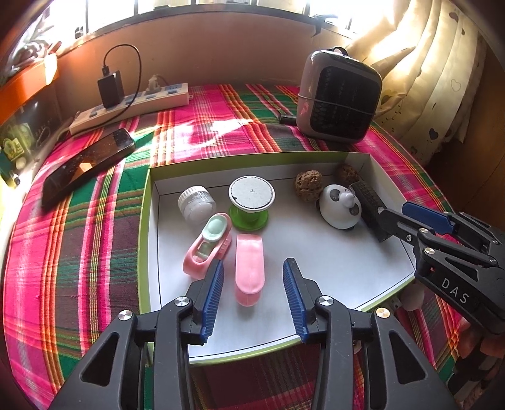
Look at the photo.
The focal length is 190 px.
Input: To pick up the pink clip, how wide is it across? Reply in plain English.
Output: The pink clip has a width of 1.8 cm.
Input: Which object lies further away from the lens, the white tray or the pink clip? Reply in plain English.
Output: Seen from the camera, of the white tray and the pink clip the further one is the white tray.
